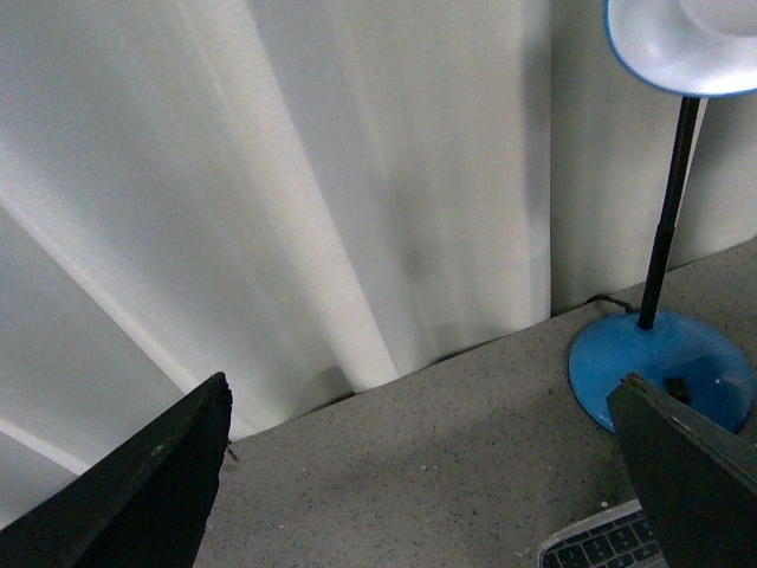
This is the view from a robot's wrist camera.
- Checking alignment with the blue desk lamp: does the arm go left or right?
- Right, judging by the image.
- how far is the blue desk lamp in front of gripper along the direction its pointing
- 6.4 inches forward.
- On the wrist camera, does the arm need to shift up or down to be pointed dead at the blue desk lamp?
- Up from the camera's view.
